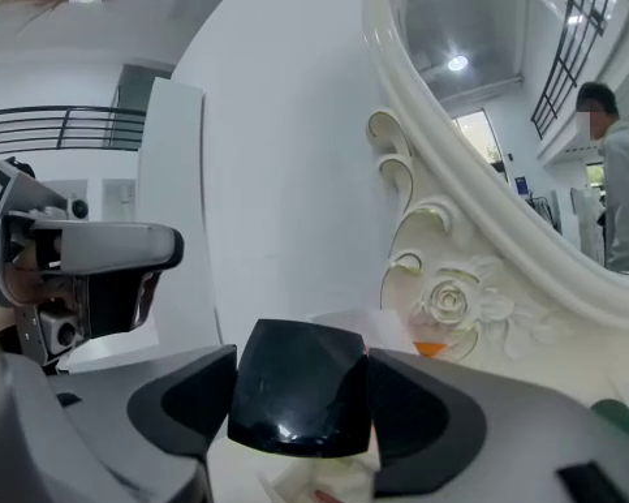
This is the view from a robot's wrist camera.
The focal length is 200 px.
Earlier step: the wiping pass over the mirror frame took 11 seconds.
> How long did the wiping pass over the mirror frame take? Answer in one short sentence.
The wiping pass took 11 seconds.
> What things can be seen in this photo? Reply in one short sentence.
There is an ornate cream-framed mirror, a white wall, dark railings, a person and parts of a grey and black gripper.
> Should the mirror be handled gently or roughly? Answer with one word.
Gently
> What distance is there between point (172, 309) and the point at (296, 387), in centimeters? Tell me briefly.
Somewhere around 73.3 cm.
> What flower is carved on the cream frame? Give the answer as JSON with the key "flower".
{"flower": "rose"}
